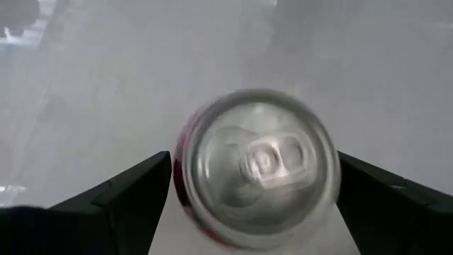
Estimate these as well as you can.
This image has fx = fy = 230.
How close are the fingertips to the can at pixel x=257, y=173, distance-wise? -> 2.1cm
